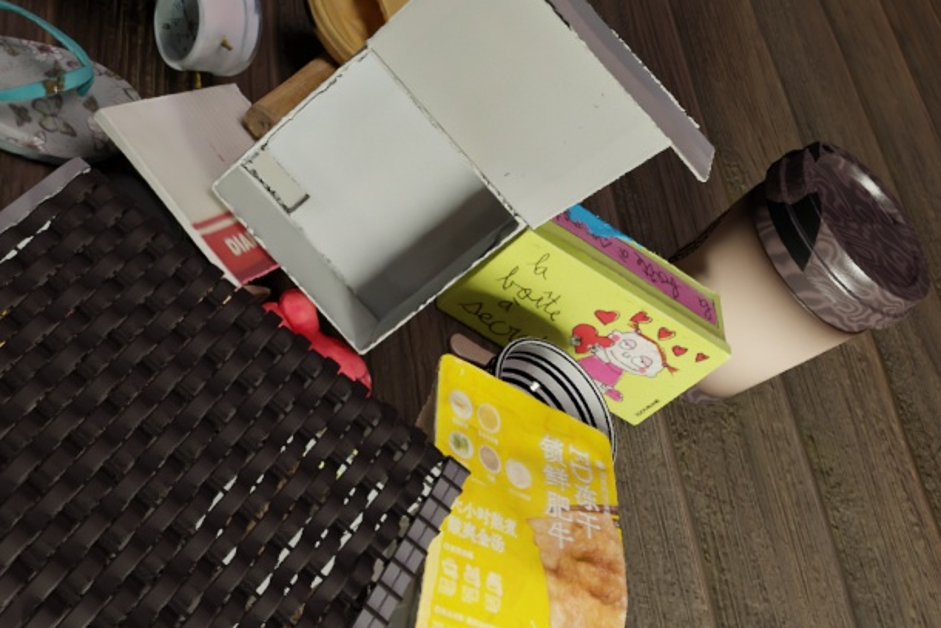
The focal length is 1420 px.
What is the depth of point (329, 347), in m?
0.951
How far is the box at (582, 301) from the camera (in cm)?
116.5
